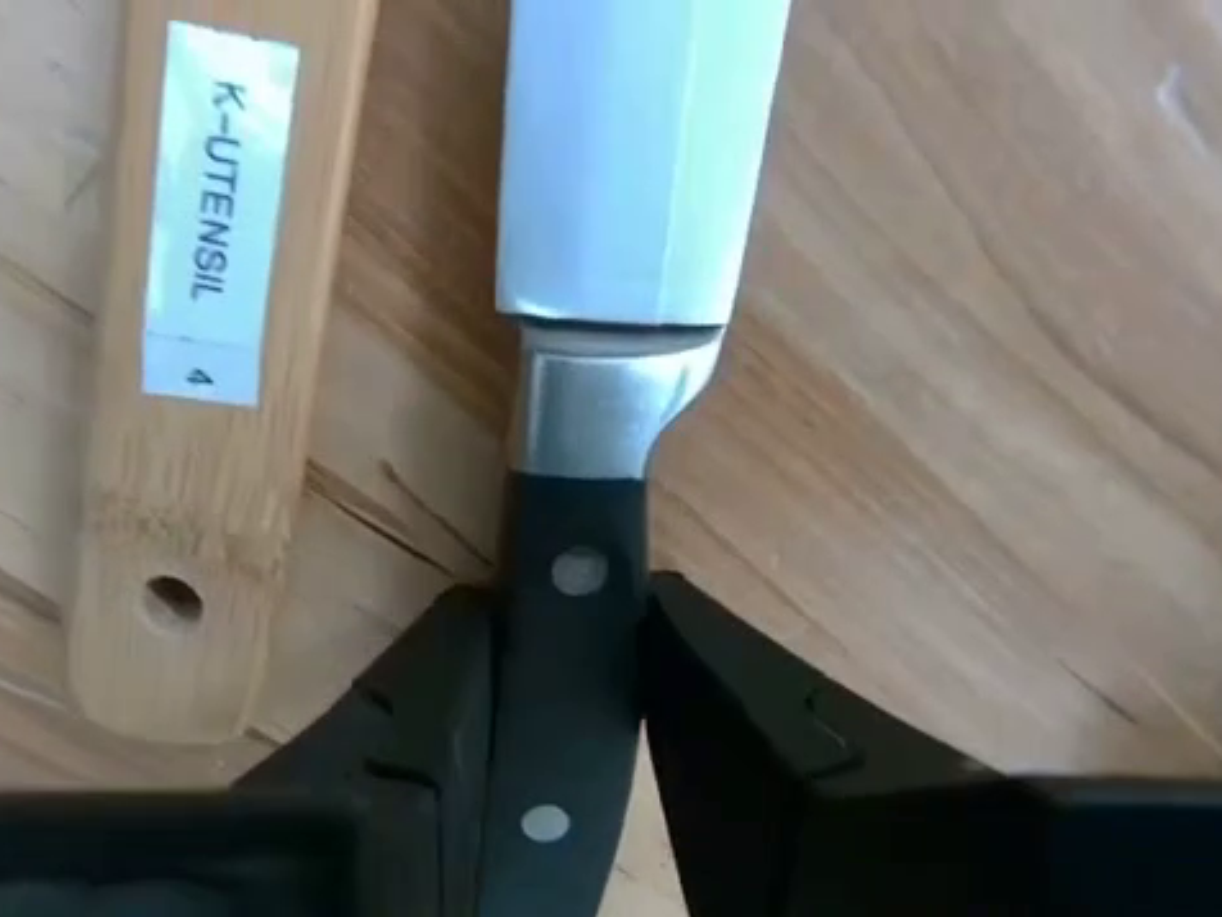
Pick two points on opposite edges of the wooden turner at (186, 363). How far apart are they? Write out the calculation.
Real span: about 2.2 cm
Edges: (96, 355), (314, 375)
Apparent span = sqrt((314 - 96)^2 + (375 - 355)^2) = 219 px
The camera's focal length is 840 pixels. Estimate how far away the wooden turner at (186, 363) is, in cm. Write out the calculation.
Depth = focal length * real span / apparent span = 840 * 2.2 / 219 = 8.4 cm
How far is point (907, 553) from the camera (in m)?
0.10
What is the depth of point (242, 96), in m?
0.08
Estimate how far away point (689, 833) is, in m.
0.08
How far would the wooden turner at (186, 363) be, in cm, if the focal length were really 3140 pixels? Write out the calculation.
Depth = focal length * real span / apparent span = 3140 * 2.2 / 219 = 31.5 cm
